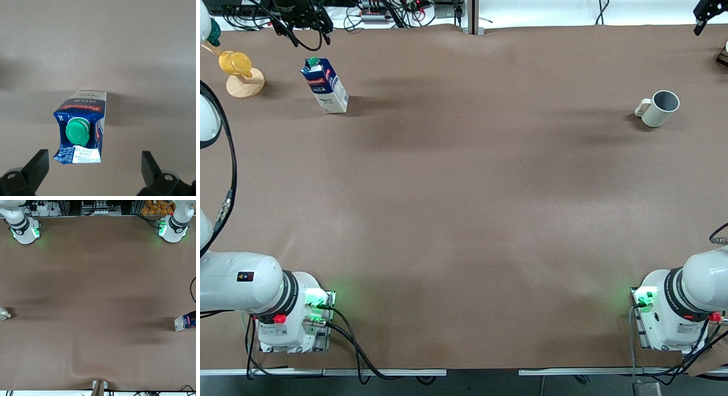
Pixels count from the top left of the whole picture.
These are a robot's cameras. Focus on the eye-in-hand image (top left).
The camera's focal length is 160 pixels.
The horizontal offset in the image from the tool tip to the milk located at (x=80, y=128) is 21 mm to the left.
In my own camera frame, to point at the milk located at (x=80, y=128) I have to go up.
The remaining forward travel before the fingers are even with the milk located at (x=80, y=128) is 39 mm.
